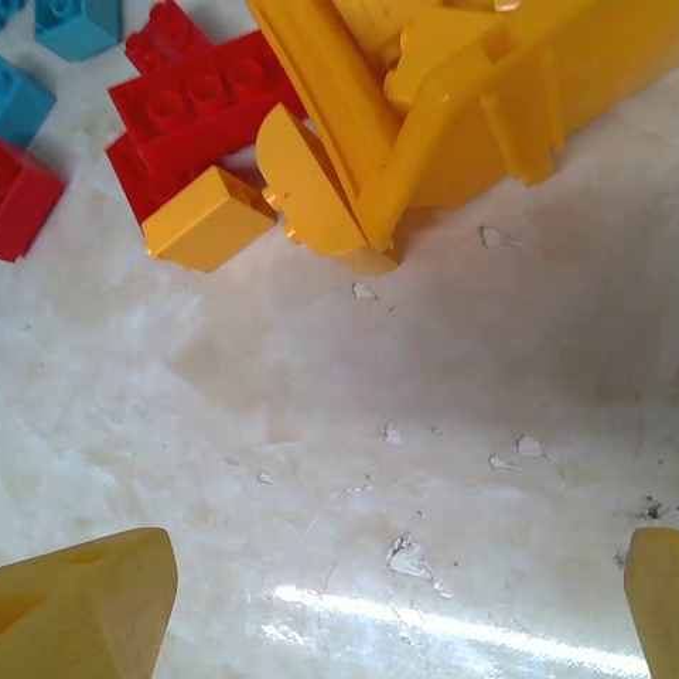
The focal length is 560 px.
Hit the yellow brick at (x=210, y=215) from its left side, as seen in the image: would it move toward the picture's middle?
Answer: yes
Which image half, right or left, should the arm drop a lid in so it is on the other side from the part of the orange bin at (x=538, y=71)?
Answer: left
Suppose someone pokes the orange bin at (x=538, y=71) so it slides right in the picture; does it go away from the centre or toward the centre of the frame?
Answer: away from the centre
